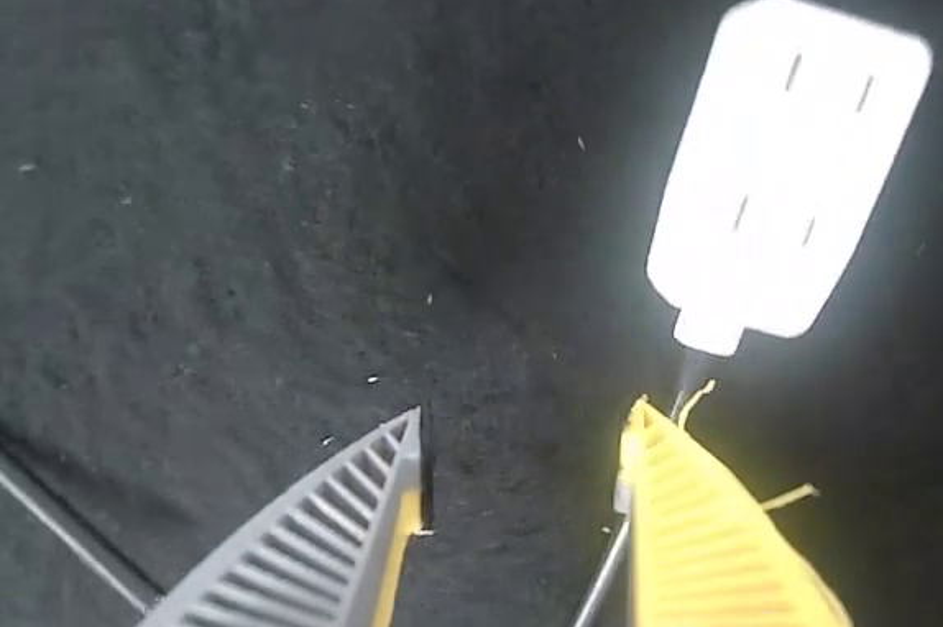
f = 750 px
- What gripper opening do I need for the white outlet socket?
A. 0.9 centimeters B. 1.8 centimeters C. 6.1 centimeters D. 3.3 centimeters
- D.
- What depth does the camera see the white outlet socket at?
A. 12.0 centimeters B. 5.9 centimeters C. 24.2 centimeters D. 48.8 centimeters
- A.
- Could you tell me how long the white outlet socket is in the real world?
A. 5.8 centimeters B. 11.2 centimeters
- A.
